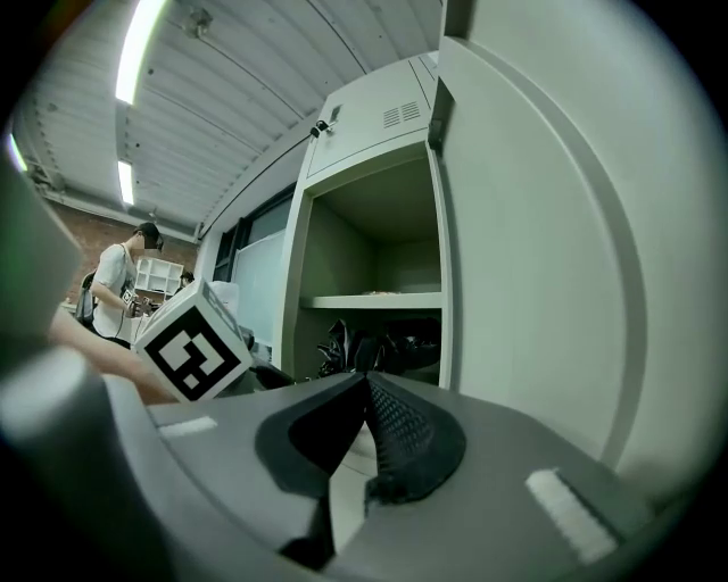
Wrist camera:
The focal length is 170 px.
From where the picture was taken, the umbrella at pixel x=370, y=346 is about 8.5 in away.
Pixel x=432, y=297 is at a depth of 8.2 in.
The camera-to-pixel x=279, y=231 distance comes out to 71.9 in.
